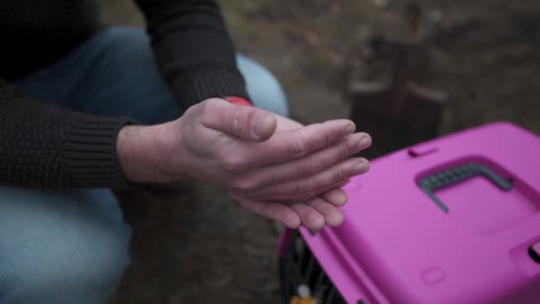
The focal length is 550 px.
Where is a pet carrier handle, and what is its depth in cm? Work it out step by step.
Pixel: (457, 178)
Opposite edges: (418, 185), (508, 180)
Span in the image = √((508 - 418)² + (185 - 180)²) = 90 px
Actual span ≈ 9.5 cm
Distance = focal length × actual span / span in the image = 550 × 9.5 / 90 = 58.1 cm
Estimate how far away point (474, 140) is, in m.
0.616
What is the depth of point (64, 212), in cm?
55.3
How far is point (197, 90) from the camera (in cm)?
58.6
